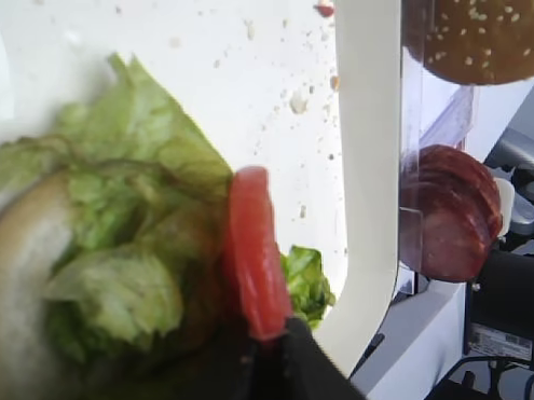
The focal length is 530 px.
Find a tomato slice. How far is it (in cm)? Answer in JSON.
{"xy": [252, 253], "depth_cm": 10.8}
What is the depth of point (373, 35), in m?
0.20
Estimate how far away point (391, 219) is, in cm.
25.6
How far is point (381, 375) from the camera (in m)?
0.46
